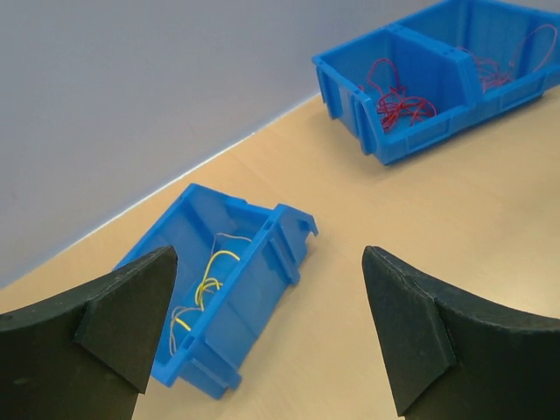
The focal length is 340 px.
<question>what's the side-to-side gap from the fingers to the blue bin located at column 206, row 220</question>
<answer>Left by 9.7cm.</answer>
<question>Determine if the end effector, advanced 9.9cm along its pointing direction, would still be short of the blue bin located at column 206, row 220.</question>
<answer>Yes.</answer>
